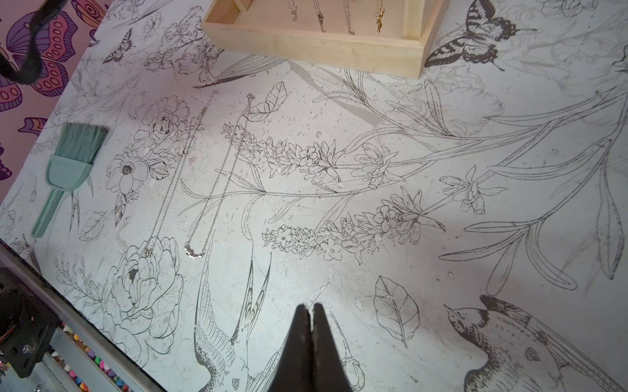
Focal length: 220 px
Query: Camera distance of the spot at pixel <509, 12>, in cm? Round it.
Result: 21 cm
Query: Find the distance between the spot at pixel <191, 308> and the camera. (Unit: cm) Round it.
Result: 24 cm
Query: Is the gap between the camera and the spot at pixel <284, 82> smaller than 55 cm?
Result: yes
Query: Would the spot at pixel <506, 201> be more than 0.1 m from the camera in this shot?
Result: yes
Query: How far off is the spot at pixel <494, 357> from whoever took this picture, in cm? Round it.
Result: 15 cm
